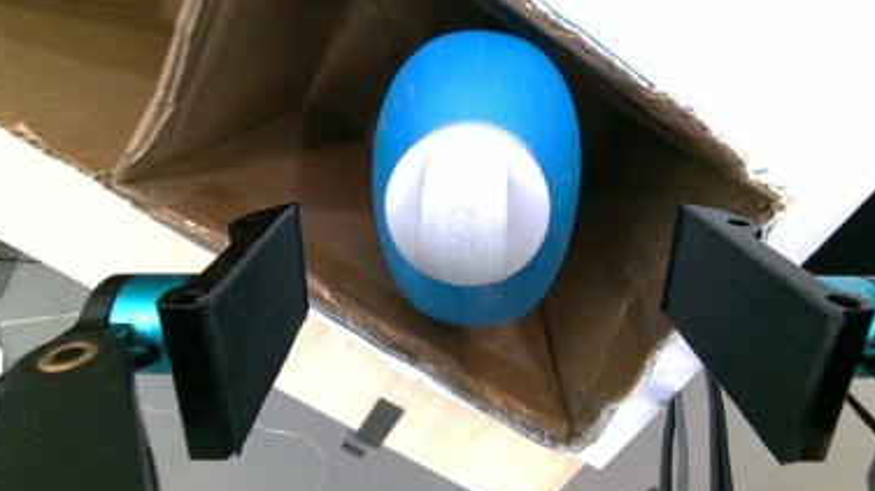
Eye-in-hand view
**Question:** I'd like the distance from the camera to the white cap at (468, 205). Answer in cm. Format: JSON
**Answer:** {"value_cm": 8.9}

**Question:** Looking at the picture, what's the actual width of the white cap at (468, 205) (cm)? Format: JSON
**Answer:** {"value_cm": 3.1}

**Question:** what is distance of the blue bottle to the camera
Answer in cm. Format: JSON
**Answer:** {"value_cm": 9.2}

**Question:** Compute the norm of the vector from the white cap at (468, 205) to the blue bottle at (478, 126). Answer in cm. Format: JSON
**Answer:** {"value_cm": 1.5}

